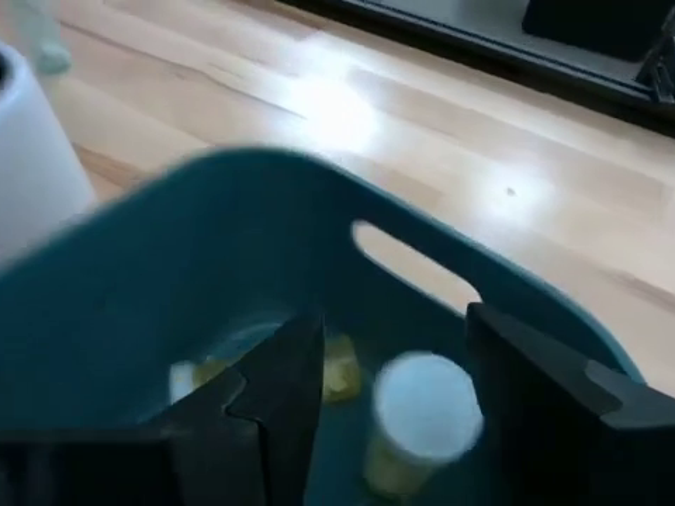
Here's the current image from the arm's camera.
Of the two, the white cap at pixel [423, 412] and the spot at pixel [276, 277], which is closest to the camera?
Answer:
The white cap at pixel [423, 412]
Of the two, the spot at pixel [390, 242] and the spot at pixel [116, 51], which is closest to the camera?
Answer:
The spot at pixel [390, 242]
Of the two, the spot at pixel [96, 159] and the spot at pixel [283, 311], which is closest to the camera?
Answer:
The spot at pixel [283, 311]
